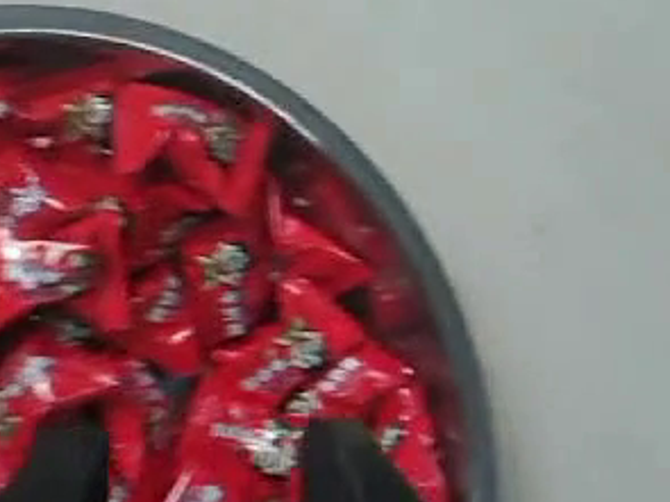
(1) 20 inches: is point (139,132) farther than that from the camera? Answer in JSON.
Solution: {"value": false}
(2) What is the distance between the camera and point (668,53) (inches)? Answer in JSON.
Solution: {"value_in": 16.4}
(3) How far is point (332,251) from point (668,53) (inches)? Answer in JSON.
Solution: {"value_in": 6.8}
